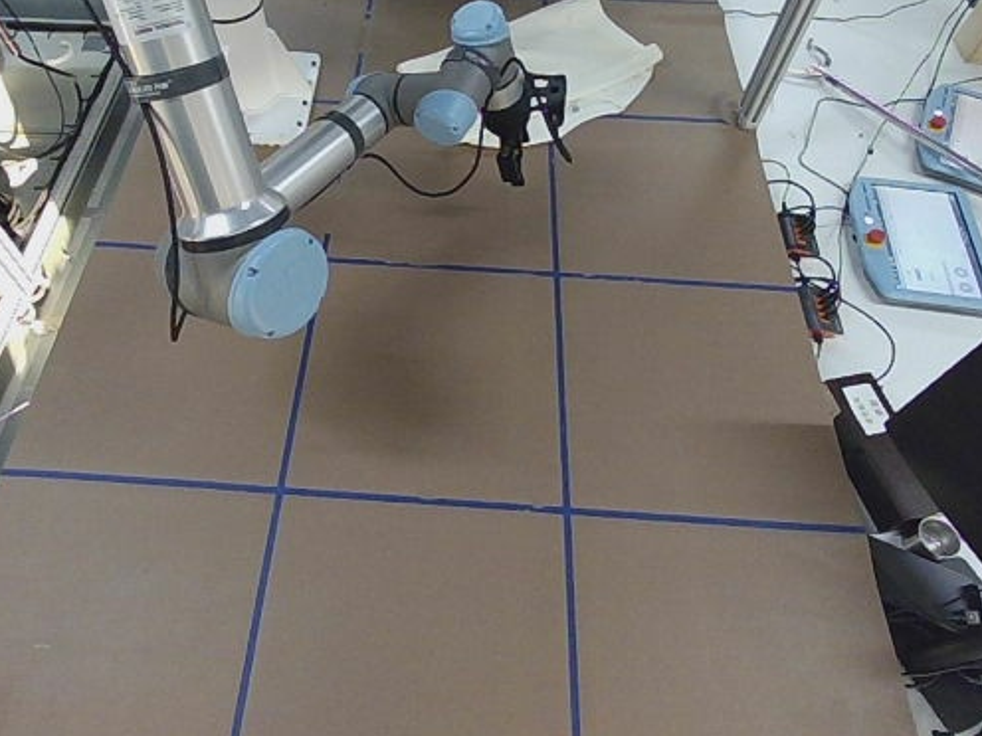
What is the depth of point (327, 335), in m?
1.166
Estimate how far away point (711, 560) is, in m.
0.968
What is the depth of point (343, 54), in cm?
156.6
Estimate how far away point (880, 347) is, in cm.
126.8
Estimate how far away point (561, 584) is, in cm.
95.1
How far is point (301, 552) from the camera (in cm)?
97.3
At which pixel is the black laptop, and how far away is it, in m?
(981, 438), 0.863 m
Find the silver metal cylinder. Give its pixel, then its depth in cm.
(935, 535), 106.2 cm
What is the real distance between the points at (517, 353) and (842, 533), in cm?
50.0
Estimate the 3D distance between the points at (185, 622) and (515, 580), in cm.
42.4
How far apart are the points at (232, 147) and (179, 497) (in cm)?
55.4
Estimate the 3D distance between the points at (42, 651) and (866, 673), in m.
1.011
